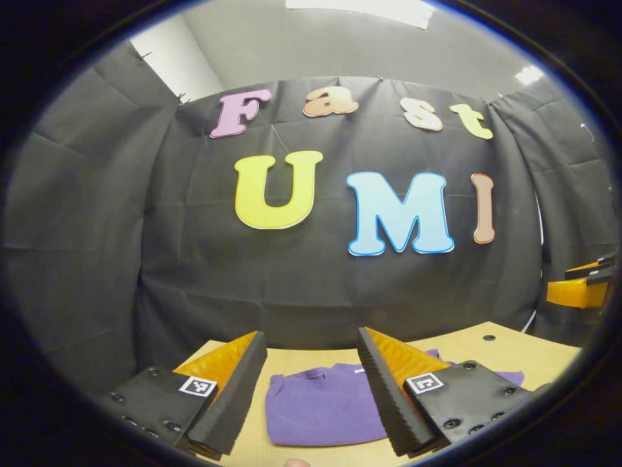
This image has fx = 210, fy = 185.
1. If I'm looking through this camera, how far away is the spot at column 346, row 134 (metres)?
Around 0.552m.
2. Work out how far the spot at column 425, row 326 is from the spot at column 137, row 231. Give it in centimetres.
Around 102.1cm.
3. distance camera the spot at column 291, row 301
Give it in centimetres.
Around 53.0cm.
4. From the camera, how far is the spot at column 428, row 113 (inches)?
Around 21.2in.
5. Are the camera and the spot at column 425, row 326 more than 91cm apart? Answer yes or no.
No.
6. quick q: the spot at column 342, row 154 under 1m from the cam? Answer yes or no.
Yes.
